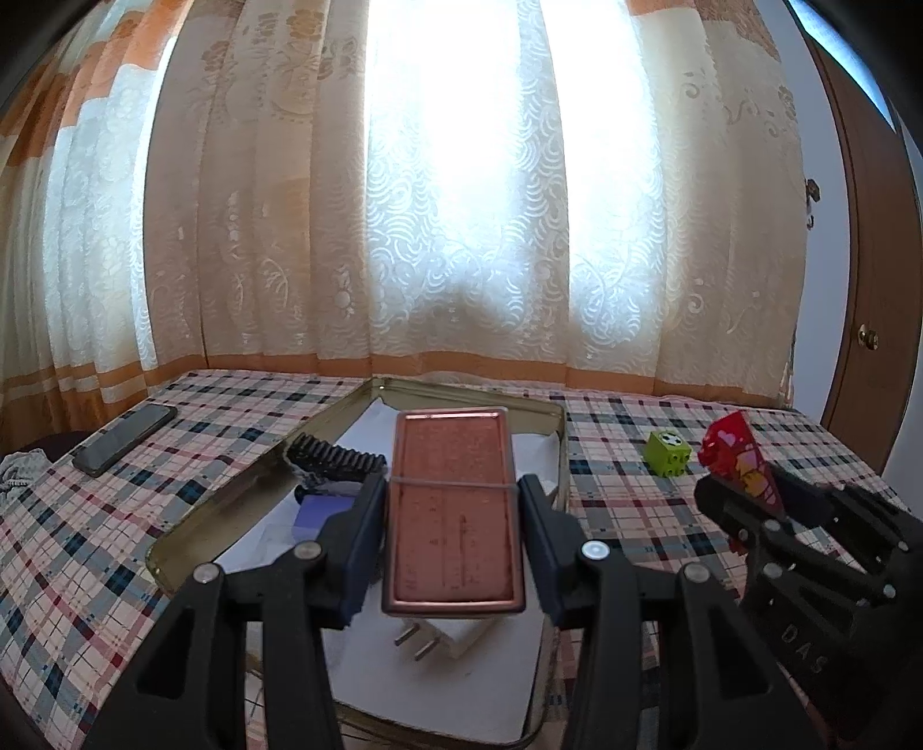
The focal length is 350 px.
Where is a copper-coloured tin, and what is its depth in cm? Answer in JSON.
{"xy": [453, 514], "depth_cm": 10.4}
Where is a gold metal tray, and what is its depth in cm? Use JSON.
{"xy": [232, 509], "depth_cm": 18.1}
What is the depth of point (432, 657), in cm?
13.6
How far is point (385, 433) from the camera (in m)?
0.324
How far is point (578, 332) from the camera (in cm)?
46.1
